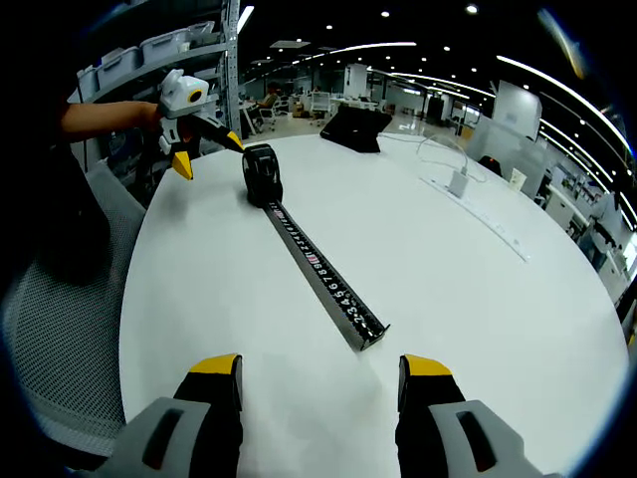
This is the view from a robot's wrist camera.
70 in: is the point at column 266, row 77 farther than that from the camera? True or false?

True

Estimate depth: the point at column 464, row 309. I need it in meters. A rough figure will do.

0.19 m

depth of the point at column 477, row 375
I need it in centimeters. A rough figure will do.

13 cm

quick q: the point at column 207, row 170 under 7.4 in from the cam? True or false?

False

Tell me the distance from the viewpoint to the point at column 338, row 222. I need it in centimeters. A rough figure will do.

28 cm

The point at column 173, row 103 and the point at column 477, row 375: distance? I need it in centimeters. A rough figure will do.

51 cm

